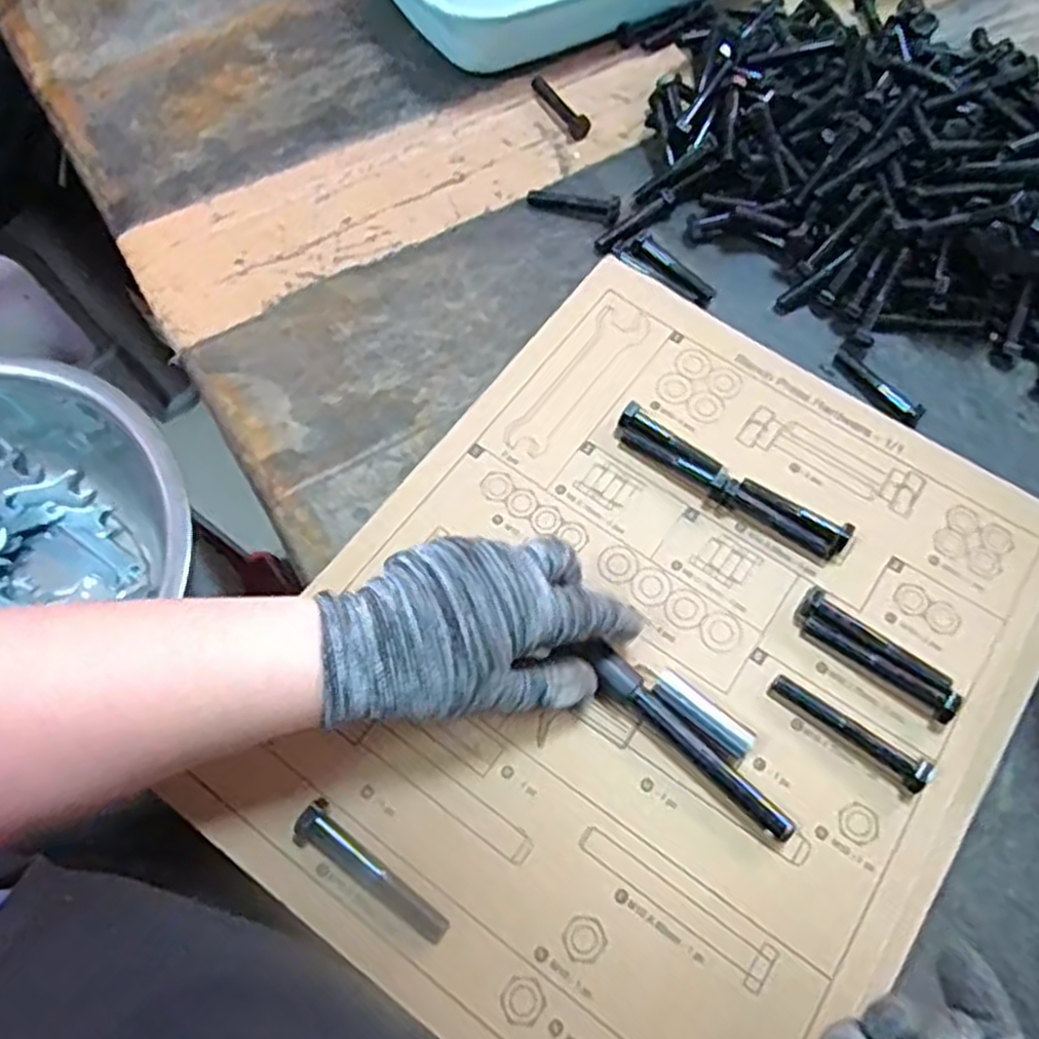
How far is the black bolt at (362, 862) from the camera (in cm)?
34.5
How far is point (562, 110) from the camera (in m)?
0.572
